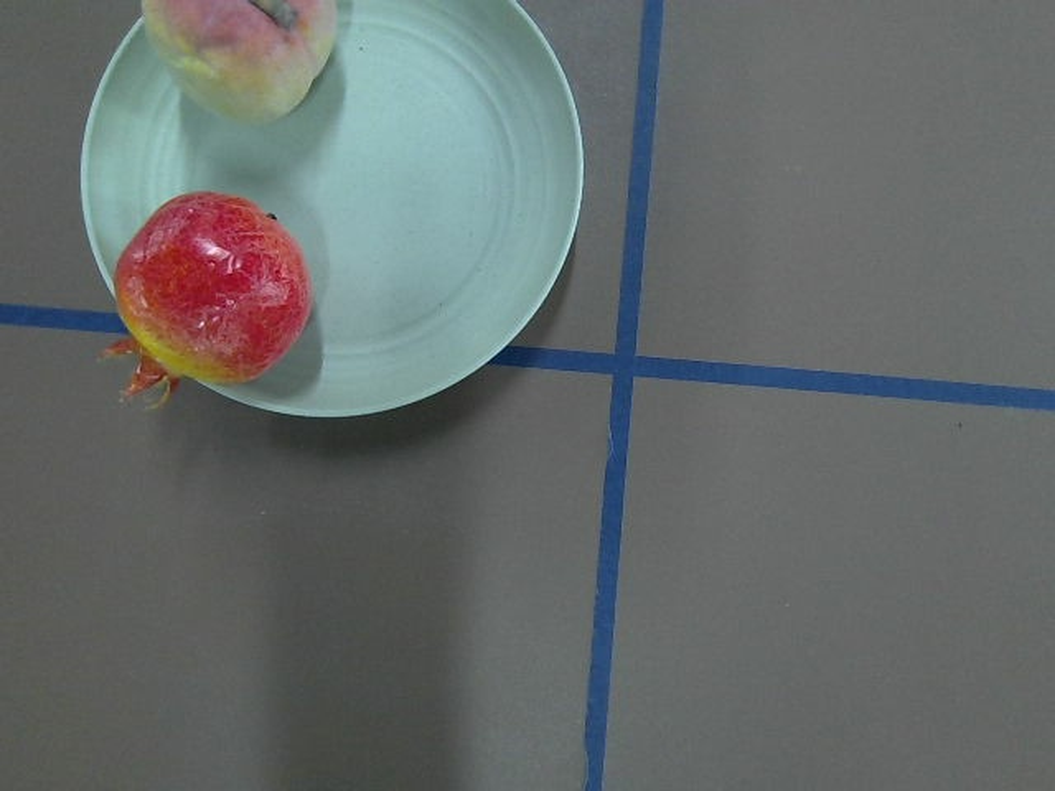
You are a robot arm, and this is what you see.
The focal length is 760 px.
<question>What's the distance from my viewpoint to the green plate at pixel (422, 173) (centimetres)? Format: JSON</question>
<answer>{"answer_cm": 38}</answer>
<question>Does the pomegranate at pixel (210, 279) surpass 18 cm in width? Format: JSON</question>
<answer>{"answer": false}</answer>
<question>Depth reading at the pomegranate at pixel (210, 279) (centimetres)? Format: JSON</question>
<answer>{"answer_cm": 30}</answer>
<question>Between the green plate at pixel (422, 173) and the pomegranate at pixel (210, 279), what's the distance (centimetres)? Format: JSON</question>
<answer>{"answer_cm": 12}</answer>
